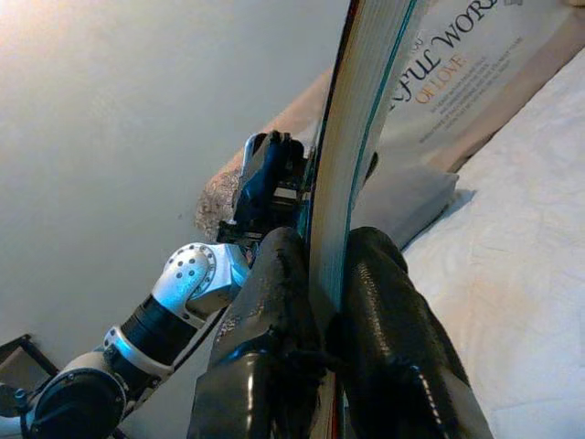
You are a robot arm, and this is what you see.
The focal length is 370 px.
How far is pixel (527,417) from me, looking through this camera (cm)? Around 32.0 centimeters.
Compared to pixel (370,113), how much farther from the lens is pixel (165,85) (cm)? Around 85.7 centimeters.
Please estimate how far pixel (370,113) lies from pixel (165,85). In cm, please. Around 96.8 centimeters.
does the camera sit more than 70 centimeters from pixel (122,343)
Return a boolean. False
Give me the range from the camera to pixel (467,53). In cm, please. Around 103.6 centimeters.
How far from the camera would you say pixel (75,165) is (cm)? Around 92.5 centimeters.
